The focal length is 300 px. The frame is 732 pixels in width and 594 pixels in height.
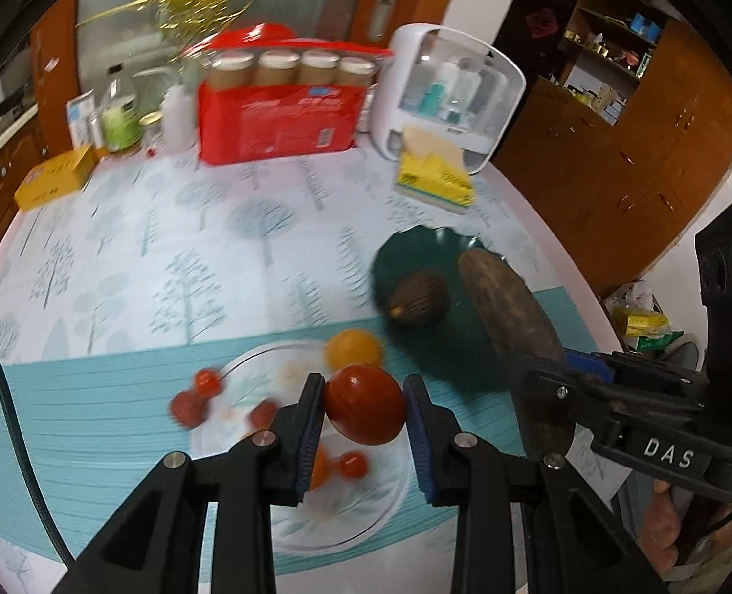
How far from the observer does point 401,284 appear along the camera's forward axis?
30.1cm

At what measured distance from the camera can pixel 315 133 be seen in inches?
17.84

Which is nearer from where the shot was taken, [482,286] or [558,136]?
[482,286]

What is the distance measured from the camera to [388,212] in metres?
0.444

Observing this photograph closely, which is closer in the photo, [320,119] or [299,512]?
[299,512]

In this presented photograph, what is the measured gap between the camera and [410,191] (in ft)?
1.557

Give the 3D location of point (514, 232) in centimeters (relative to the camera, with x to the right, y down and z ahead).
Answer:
(28.4, -12.5, 51.8)

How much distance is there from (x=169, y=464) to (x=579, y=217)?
203.9 centimetres

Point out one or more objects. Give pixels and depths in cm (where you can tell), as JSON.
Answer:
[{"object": "red carton", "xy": [283, 123], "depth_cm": 40.5}, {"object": "clear glass plate", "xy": [362, 519]}, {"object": "red tomato", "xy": [364, 404], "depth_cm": 10.3}, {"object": "yellow-orange fruit", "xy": [353, 350], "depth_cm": 24.9}]

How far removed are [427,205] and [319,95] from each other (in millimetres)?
255

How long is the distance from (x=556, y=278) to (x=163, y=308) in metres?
0.606

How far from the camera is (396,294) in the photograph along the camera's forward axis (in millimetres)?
296

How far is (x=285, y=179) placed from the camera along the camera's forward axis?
436mm

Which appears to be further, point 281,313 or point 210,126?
point 210,126

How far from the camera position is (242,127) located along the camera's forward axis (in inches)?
14.80

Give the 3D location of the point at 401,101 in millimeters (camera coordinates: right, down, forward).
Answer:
(63, -337, 437)

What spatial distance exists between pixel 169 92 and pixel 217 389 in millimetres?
494

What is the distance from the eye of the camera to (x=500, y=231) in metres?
0.505
